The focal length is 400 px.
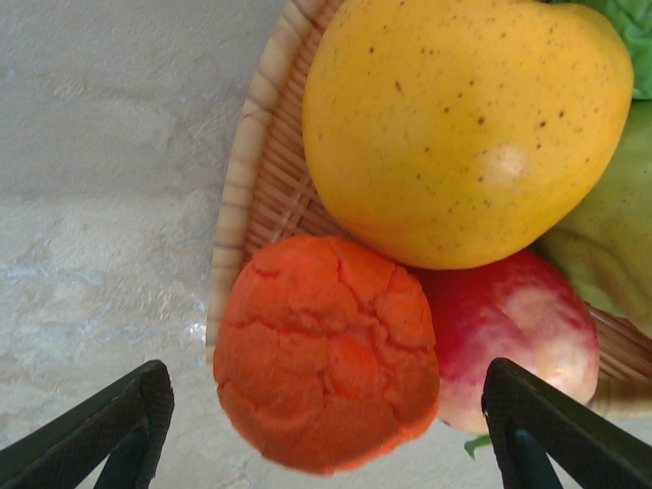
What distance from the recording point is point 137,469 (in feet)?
0.274

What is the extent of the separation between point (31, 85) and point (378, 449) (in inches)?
6.39

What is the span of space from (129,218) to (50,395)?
0.087 m

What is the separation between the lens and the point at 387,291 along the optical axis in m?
0.098

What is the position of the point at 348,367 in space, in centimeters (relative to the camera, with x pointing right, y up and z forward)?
(0.6, -2.9, 9.2)

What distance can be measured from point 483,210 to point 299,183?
70mm

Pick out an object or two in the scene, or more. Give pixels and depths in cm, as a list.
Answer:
- crackled orange fruit [326,351]: 9.3 cm
- yellow fruit [464,122]: 7.6 cm

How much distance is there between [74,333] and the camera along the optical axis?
0.162 m

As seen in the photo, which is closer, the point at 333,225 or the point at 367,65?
the point at 367,65

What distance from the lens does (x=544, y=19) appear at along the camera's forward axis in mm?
75

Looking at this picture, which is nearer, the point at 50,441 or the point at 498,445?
the point at 50,441

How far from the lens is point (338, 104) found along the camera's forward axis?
3.47 inches

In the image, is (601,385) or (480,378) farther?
(601,385)

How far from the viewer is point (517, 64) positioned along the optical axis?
0.074m

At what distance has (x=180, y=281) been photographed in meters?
0.161

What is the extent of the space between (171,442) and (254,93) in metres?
0.156

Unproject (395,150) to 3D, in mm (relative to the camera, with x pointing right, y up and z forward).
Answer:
(15, 19, 82)

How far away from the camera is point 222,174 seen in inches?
5.99
